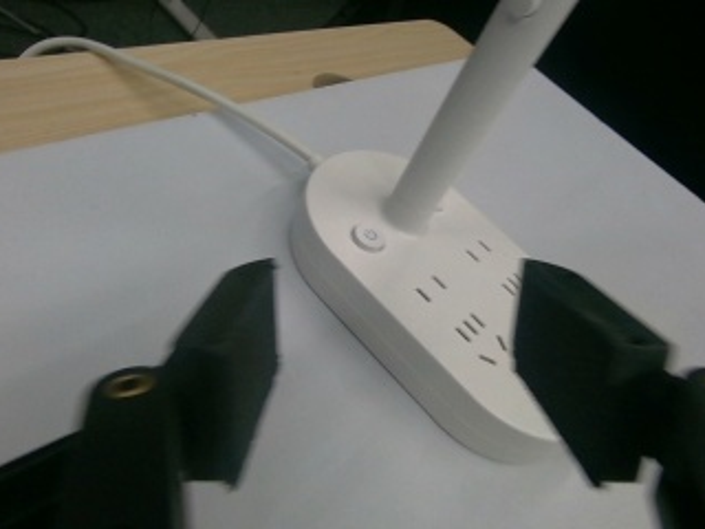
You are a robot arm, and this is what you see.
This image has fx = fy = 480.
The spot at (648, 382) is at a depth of 7 centimetres.
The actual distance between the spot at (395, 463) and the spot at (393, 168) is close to 15 centimetres.
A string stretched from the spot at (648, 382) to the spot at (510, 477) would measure 16 centimetres.
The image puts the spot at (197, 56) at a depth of 35 centimetres.
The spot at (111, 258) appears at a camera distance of 20 centimetres.
